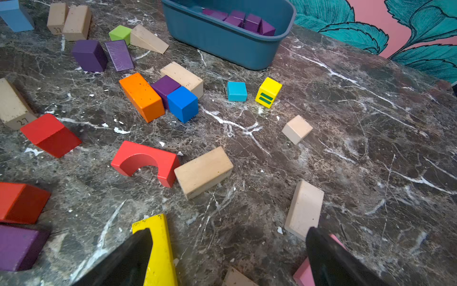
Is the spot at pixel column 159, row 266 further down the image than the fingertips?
yes
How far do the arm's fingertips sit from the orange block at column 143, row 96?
0.196 metres
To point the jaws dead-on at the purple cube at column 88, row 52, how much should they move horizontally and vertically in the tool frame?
0.207 metres left, then 0.100 metres up
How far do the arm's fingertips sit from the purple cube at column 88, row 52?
0.308 metres
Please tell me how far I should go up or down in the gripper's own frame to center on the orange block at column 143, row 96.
0.049 metres up
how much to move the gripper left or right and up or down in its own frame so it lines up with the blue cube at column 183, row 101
0.060 metres left, then 0.043 metres up
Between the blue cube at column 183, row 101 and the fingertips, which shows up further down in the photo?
the fingertips
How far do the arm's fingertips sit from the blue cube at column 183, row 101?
0.172 metres
